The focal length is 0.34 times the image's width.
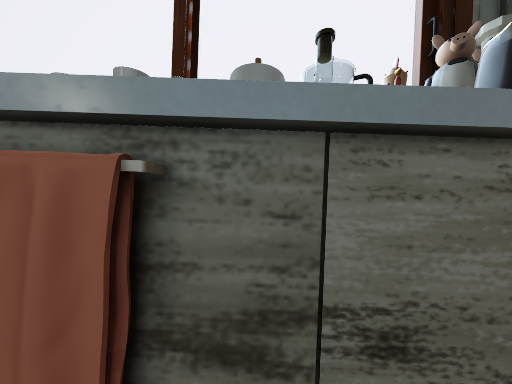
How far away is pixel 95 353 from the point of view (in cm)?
16.7

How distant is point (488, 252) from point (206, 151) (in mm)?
327

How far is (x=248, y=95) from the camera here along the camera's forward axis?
0.611ft

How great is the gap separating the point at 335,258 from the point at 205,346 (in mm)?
174

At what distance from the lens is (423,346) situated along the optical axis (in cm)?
20.6

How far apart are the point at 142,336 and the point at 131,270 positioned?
2.94 inches

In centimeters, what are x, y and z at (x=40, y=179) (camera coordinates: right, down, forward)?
(-18.7, -1.1, 16.3)

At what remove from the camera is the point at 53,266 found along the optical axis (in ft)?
0.534

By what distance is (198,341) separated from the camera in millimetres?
209

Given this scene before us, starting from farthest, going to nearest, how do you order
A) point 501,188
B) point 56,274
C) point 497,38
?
point 497,38 → point 501,188 → point 56,274

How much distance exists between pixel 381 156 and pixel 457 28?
1.149 meters

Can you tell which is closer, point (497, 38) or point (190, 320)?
point (190, 320)

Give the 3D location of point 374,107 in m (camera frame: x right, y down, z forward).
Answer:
(0.116, -0.083, 0.185)

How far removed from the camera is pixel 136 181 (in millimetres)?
208

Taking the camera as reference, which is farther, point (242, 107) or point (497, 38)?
point (497, 38)

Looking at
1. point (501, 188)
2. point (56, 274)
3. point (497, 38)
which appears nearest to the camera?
point (56, 274)

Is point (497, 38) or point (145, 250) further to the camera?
point (497, 38)

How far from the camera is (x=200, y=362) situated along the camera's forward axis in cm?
20.9

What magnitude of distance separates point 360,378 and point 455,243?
7.13 inches

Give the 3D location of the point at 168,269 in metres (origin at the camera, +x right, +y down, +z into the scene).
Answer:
(-0.097, 0.086, 0.209)

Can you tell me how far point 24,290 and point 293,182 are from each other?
0.847ft

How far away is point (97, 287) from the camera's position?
0.166 m

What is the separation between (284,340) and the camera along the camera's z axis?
208mm
